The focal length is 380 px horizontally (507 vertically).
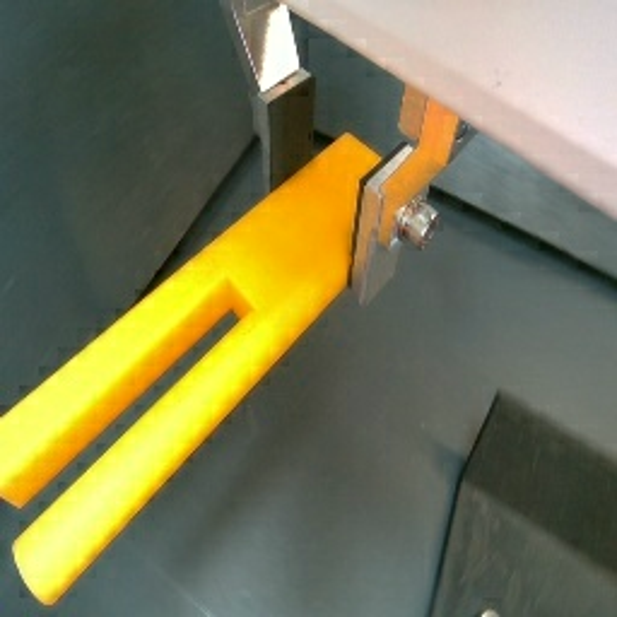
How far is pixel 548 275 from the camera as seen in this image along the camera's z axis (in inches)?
10.38

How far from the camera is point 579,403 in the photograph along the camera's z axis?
225 millimetres

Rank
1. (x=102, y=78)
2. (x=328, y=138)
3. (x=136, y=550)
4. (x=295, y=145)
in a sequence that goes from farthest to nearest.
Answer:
1. (x=328, y=138)
2. (x=102, y=78)
3. (x=136, y=550)
4. (x=295, y=145)

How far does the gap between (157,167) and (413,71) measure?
0.710ft

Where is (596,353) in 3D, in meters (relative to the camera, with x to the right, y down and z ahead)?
(0.189, 0.020, 0.239)

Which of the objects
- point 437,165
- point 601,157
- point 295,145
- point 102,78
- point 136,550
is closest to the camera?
point 601,157

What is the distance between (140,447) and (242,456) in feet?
0.344

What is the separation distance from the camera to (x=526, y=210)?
0.265m

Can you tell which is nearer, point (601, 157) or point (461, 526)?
point (601, 157)

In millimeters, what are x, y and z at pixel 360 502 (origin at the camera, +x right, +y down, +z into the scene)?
(31, 76, 199)

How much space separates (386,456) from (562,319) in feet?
0.474

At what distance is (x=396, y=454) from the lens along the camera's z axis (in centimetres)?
21.0

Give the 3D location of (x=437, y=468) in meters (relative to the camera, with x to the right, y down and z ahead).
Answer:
(0.075, 0.065, 0.207)

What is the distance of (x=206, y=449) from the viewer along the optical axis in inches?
8.20

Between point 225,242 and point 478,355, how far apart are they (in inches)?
6.87

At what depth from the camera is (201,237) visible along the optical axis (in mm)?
270

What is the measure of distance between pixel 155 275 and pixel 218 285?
0.442 feet

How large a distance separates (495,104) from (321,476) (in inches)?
6.75

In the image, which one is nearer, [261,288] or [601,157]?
[601,157]

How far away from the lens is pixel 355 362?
0.232 metres

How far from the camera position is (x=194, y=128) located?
0.873ft

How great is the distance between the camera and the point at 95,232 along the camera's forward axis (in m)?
0.222

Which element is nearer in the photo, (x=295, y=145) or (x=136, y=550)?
(x=295, y=145)
